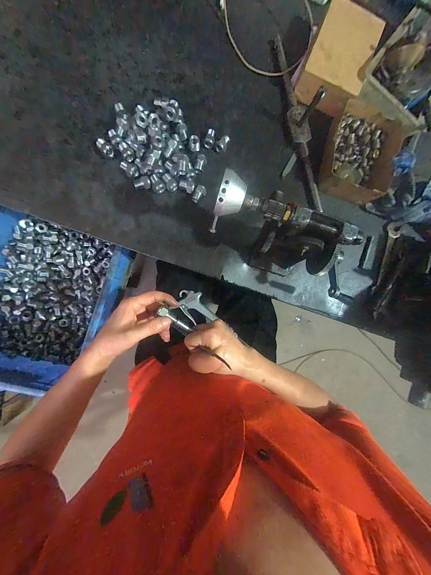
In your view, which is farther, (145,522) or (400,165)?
(400,165)

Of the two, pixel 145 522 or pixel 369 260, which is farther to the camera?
pixel 369 260

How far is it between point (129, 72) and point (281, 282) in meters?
0.52

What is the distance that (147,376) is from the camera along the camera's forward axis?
1.574ft

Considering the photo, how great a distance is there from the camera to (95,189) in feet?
1.29

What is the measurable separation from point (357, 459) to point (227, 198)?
1.095ft

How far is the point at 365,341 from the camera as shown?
1123 mm

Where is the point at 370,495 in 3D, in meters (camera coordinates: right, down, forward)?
(0.148, 0.199, 0.199)

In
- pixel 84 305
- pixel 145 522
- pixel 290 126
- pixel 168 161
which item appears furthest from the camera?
pixel 84 305

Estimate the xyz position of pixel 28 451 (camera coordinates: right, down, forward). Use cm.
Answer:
(-23.8, 20.8, 26.5)

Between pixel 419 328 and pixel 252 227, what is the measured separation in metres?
0.40

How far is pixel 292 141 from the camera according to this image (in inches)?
17.19

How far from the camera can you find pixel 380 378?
1.16m

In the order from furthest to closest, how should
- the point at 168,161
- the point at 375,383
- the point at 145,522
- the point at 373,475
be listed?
the point at 375,383
the point at 168,161
the point at 373,475
the point at 145,522

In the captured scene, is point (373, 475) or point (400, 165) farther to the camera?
point (400, 165)

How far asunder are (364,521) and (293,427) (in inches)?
3.81

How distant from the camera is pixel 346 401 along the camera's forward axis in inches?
48.75

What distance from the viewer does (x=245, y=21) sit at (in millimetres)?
430

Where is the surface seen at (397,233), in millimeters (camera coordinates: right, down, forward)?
(410, -122, 468)

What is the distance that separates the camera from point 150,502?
173mm

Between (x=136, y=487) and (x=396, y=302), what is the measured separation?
1.866ft

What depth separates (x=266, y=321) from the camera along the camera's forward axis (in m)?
0.56

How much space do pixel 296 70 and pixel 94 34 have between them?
0.41 m
